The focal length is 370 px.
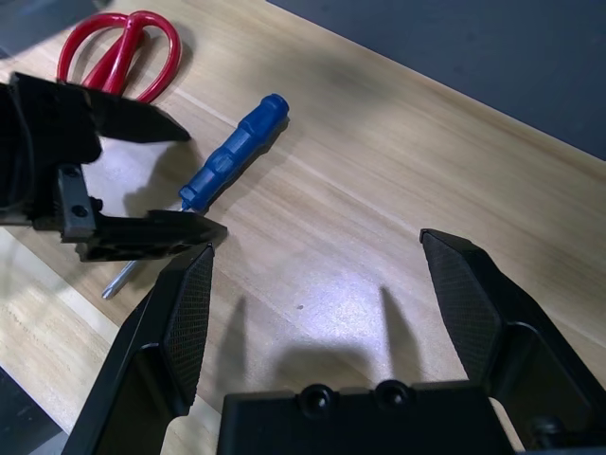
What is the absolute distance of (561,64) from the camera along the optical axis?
0.184 metres

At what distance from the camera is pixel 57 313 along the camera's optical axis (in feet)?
0.694

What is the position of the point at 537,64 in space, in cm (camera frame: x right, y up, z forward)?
(12.4, 8.5, 19.2)

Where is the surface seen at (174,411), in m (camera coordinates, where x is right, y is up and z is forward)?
(-0.031, -0.045, 0.091)

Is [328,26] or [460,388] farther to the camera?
[328,26]

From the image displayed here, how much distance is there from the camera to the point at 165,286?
0.322 feet

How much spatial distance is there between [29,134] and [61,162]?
0.049 ft

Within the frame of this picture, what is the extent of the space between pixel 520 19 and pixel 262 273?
0.183m

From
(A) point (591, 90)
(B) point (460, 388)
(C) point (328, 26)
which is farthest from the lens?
(C) point (328, 26)

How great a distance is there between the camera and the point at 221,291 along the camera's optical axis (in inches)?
8.35

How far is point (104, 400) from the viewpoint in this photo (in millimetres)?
69

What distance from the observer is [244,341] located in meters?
0.203

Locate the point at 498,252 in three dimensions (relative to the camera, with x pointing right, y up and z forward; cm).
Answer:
(11.3, -1.3, 20.9)

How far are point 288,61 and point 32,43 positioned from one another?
0.191 metres

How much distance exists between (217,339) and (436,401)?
0.161 meters

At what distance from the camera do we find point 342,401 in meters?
0.063

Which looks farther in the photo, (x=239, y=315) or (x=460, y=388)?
(x=239, y=315)

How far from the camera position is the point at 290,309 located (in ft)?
0.677

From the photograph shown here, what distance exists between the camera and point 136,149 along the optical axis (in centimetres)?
24.0

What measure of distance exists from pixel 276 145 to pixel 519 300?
18.0cm

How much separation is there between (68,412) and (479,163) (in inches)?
10.63

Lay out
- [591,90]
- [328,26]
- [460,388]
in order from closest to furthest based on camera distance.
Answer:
1. [460,388]
2. [591,90]
3. [328,26]
